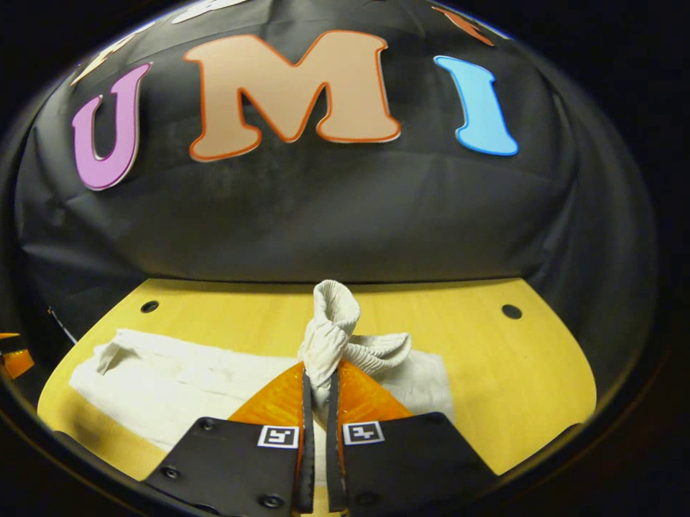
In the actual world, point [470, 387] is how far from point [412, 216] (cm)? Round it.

44 cm

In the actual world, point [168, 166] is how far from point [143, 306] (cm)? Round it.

52 cm

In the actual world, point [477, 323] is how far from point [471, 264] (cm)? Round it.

20 cm

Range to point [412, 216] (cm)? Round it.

51 cm

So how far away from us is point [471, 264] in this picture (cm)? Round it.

62 cm

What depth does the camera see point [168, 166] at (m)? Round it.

0.38 m

